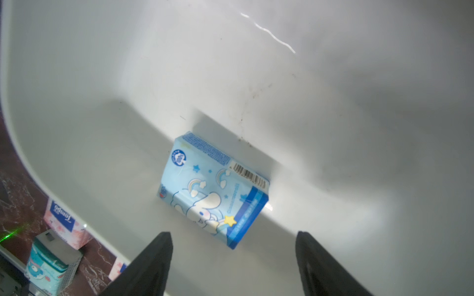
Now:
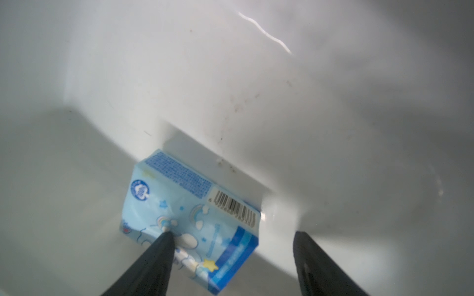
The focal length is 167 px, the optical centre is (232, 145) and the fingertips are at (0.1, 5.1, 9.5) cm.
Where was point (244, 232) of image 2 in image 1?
[257, 191]
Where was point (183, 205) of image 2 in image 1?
[211, 168]
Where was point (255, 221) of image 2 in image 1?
[265, 185]
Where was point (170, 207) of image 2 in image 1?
[201, 170]
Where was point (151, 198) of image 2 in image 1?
[186, 164]
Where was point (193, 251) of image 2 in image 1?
[215, 210]
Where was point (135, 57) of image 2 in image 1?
[177, 59]
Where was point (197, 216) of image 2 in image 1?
[222, 177]
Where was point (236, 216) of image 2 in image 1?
[251, 180]
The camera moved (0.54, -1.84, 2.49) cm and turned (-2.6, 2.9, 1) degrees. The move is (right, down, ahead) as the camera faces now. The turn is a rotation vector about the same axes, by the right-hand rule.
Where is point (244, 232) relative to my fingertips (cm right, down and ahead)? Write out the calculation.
Same point in image 1: (257, 191)
Lens distortion: small
Without the rotation = (257, 191) rotated by (2.6, -2.9, -1) degrees = (249, 182)
Disparity in y = 182 - 232 = -50 px
Pixels from centre = 182 - 145 = 37 px
Depth = (focal length * move down - pixels from centre * move ahead) / disparity = (167 * (-1.84) - 37 * 2.49) / (-50) = (-307.28 - 92.13) / (-50) = -399.41 / (-50) = 8.0 cm
Right of the camera ≈ 0.6 cm
Down from the camera ≈ 3.9 cm
Offset = (right, down, depth) - fingertips = (0.6, 3.9, 8.0) - (0.1, 5.1, 9.5) = (0.5, -1.2, -1.5) cm
Between the fingers? maybe
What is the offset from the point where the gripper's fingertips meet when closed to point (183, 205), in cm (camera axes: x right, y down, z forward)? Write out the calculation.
Same point in image 1: (211, 168)
Lens distortion: small
Without the rotation = (211, 168) rotated by (2.6, -2.9, -1) degrees = (203, 161)
Disparity in y = 161 - 205 = -44 px
Pixels from centre = 161 - 145 = 16 px
Depth = (focal length * move down - pixels from centre * move ahead) / disparity = (167 * (-1.84) - 16 * 2.49) / (-44) = (-307.28 - 39.84) / (-44) = -347.12 / (-44) = 7.9 cm
Right of the camera ≈ -2.3 cm
Down from the camera ≈ 2.6 cm
Offset = (right, down, depth) - fingertips = (-2.3, 2.6, 7.9) - (0.1, 5.1, 9.5) = (-2.4, -2.5, -1.6) cm
Between the fingers? no
